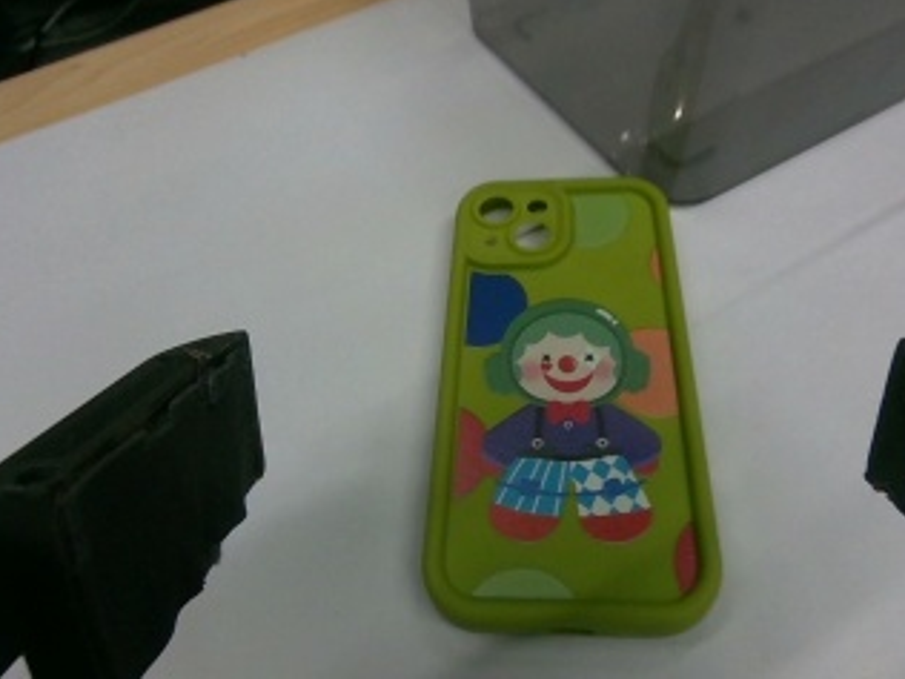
In the real world, how wide is the phone case? Tell me briefly.
Best guess: 2.9 inches.

distance camera the clown
Tell me briefly.
Somewhere near 6.8 inches.

